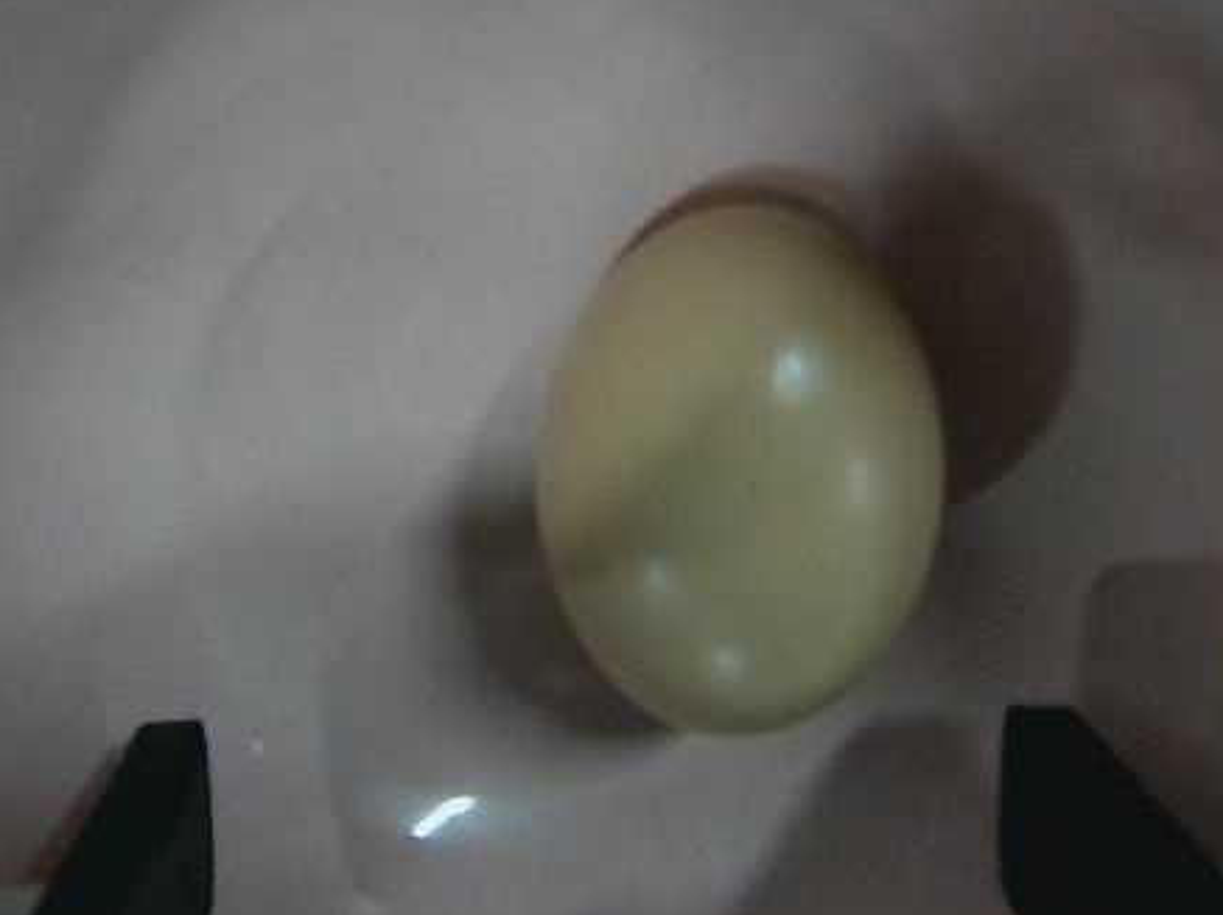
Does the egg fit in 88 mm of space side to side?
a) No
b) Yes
b
